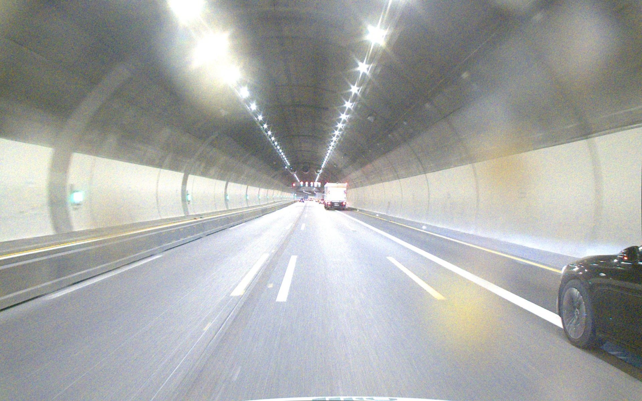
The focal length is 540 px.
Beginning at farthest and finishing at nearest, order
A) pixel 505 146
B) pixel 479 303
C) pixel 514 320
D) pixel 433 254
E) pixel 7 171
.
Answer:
1. pixel 505 146
2. pixel 7 171
3. pixel 433 254
4. pixel 479 303
5. pixel 514 320

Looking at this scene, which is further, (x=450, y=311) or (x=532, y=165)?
(x=532, y=165)

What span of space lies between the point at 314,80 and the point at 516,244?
1731cm

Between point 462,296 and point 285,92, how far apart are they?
2849 centimetres

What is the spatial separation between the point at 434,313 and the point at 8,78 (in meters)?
13.6

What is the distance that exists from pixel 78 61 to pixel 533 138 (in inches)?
577

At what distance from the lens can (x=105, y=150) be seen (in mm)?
23996

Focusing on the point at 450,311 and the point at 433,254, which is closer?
the point at 450,311

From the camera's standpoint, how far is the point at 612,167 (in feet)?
43.0

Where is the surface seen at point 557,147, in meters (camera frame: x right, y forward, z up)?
(6.72, 15.70, 1.38)

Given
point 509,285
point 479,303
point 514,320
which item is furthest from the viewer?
point 509,285

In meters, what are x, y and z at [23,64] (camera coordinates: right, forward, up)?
(-8.46, 15.11, 3.53)

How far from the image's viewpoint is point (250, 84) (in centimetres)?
3142

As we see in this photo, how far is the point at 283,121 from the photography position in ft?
160

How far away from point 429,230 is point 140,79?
14361 millimetres

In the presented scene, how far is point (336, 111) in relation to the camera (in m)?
40.2

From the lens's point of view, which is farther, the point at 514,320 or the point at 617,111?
the point at 617,111

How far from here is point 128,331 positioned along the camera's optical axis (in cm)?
620

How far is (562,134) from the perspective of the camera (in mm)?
15180

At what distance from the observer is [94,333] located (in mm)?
6146

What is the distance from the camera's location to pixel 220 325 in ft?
21.0

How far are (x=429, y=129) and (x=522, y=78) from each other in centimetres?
1216

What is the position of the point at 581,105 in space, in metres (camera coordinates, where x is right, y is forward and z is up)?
(6.40, 13.55, 2.19)
